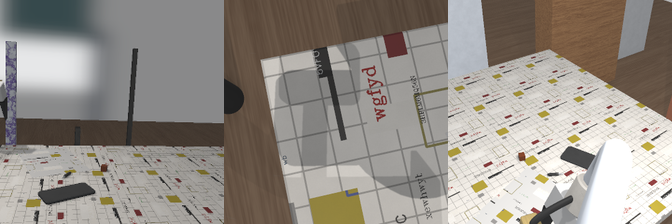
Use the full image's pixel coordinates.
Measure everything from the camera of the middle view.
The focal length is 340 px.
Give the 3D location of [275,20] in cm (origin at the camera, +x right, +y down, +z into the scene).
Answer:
(-18.4, -27.9, 106.0)

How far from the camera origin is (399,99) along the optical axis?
0.879 feet

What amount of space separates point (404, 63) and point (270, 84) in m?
0.11

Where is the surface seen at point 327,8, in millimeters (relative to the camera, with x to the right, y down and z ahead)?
(-26, -319, 1063)

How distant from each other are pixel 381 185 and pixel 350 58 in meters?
0.10

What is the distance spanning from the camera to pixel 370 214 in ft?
0.85

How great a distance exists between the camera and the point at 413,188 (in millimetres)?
261

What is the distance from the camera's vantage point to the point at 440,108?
0.876 ft

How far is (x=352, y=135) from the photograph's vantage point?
265 millimetres

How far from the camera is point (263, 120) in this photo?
3.375 ft

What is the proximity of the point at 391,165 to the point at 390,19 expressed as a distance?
86.9 cm

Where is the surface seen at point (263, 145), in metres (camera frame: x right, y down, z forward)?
(-0.210, 0.097, 1.021)

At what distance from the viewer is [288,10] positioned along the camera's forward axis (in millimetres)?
1063

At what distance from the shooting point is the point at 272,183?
3.312 feet

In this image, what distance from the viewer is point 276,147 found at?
102.0 cm
